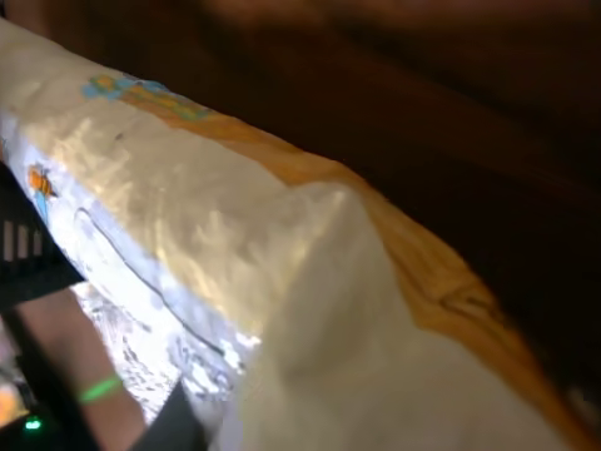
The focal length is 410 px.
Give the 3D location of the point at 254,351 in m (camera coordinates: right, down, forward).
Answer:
(-0.007, 0.019, 0.062)

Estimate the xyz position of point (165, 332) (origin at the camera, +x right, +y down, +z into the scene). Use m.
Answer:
(-0.026, 0.021, 0.078)

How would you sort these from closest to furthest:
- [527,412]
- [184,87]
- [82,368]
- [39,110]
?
[527,412], [39,110], [184,87], [82,368]

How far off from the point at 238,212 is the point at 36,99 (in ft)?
0.250

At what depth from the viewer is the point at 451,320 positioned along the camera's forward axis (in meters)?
0.065

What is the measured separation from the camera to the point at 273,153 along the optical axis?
82 millimetres

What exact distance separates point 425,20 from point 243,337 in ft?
0.203

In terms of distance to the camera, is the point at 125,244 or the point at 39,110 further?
the point at 39,110

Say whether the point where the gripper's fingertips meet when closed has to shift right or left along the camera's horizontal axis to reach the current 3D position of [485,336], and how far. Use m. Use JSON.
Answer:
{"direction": "right", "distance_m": 0.038}

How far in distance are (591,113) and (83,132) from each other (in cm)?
9.9

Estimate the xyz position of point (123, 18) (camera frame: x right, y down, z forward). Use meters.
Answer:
(-0.062, -0.073, 0.136)

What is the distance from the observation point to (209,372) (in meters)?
0.069

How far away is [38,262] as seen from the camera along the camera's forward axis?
0.410ft

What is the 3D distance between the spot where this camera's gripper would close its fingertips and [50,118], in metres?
0.083

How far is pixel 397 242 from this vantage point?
69mm

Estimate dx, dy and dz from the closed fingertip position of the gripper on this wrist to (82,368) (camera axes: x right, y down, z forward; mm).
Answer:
(-177, 88, 235)

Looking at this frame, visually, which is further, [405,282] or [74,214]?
[74,214]

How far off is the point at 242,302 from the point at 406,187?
0.135ft

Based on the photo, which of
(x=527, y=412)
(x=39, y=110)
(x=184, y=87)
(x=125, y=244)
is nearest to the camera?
(x=527, y=412)

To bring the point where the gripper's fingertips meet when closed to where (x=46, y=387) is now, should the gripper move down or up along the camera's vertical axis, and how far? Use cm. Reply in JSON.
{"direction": "down", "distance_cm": 14.4}

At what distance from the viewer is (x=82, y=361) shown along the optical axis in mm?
322

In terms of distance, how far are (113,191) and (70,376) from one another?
374mm

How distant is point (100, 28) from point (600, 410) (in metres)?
0.182

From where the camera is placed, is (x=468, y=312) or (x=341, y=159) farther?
(x=341, y=159)

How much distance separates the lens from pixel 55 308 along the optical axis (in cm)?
33.5

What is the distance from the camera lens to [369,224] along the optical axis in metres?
0.068

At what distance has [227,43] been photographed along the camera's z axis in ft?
0.348
